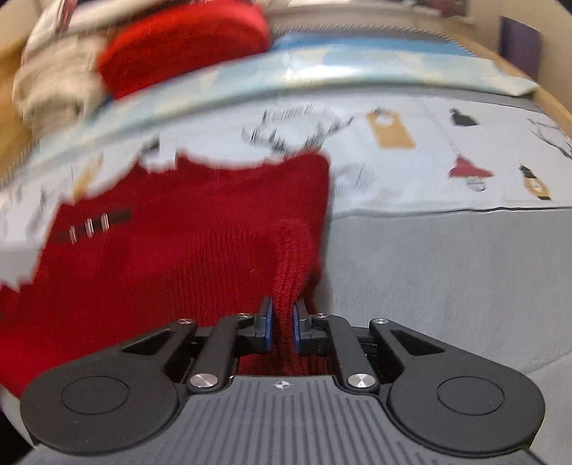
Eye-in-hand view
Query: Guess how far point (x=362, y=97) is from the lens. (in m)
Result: Roughly 0.443 meters from the viewpoint.
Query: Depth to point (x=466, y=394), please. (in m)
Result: Point (x=466, y=394) sits about 0.044 meters away.
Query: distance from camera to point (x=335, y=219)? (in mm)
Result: Point (x=335, y=219) sits about 281 millimeters away.
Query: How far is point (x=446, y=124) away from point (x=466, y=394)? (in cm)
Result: My estimate is 46.5 centimeters.
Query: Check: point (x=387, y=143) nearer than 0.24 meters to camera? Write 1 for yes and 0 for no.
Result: 0
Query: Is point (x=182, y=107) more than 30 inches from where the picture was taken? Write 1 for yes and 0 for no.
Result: 0
